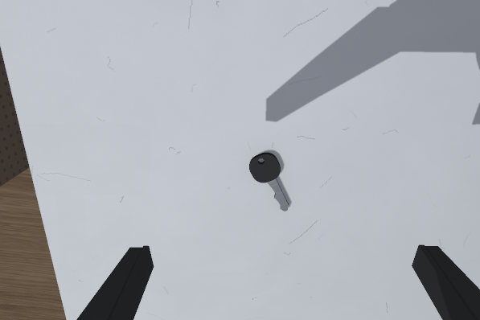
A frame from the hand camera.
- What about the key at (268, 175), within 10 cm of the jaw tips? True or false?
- True.
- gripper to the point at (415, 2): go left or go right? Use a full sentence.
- The lateral correction needed for the point at (415, 2) is to the right.
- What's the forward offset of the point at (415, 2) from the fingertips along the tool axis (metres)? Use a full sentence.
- Along where the gripper points, the separation between its tips and the point at (415, 2) is 0.084 m.
